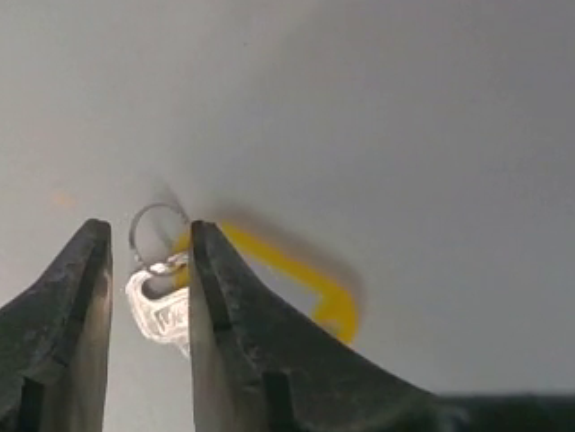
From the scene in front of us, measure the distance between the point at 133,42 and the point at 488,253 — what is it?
0.103 meters

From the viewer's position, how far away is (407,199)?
0.199 m

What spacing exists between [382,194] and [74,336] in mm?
122

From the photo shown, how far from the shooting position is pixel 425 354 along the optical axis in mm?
207

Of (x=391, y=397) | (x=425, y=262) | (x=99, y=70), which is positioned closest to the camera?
(x=391, y=397)

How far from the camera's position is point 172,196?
7.50 inches

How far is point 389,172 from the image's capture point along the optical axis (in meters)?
0.197

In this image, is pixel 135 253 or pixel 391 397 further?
pixel 135 253

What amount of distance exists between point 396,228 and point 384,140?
22 millimetres

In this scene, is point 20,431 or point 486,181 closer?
point 20,431

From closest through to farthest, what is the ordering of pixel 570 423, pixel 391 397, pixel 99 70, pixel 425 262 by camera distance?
pixel 570 423 < pixel 391 397 < pixel 99 70 < pixel 425 262

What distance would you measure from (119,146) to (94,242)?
6.5 centimetres

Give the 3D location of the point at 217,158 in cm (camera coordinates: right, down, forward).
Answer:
(-1.8, -1.4, 19.0)

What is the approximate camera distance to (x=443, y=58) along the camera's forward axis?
0.637 feet

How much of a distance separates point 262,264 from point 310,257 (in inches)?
0.48

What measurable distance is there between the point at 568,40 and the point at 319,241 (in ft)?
0.255

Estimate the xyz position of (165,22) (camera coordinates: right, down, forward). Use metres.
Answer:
(-0.030, -0.047, 0.183)

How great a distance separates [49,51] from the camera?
0.180 meters

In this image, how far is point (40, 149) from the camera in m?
0.183

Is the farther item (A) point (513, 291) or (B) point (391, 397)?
(A) point (513, 291)

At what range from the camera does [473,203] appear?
0.662 feet

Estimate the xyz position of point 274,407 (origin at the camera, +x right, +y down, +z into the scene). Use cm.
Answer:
(-0.1, 1.6, 6.6)

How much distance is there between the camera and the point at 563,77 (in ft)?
0.654
